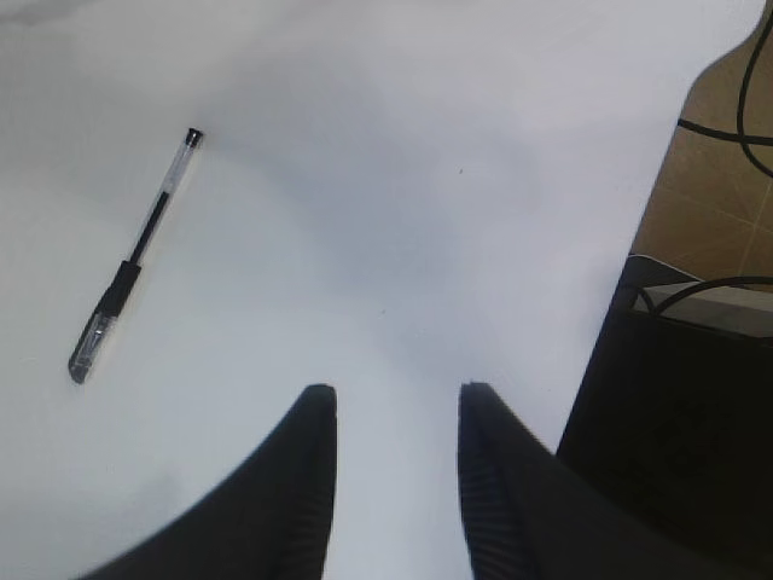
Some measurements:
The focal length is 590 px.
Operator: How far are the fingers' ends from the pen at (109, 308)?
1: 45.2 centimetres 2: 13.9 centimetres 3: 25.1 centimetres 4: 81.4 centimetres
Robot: 3
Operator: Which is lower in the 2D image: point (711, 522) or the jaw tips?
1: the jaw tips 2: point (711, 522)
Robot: 2
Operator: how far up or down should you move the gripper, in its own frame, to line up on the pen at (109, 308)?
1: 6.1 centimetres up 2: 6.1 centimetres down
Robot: 2
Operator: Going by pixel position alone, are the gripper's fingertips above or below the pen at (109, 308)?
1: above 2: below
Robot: 2
